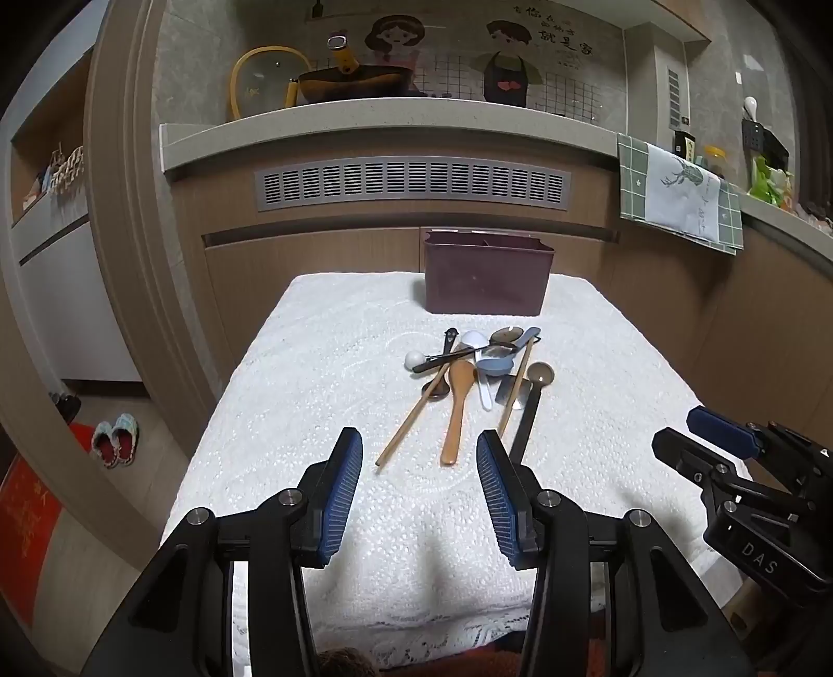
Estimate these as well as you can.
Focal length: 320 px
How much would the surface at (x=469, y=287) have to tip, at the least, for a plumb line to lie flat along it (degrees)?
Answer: 1
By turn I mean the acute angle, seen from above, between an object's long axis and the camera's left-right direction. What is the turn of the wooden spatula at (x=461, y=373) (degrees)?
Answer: 82
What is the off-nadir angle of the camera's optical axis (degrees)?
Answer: 58
